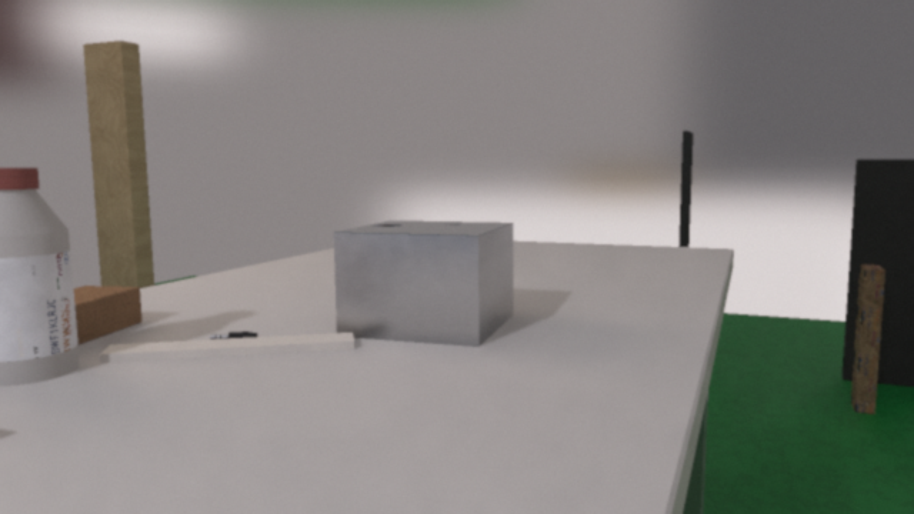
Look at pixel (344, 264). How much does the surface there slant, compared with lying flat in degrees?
90
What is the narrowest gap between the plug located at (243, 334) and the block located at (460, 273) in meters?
0.058
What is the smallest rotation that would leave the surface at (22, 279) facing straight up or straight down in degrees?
90
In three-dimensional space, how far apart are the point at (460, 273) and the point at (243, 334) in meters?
0.168
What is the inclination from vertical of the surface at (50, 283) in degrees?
0
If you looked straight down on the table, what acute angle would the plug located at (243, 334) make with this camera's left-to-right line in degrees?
4
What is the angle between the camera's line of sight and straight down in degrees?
82
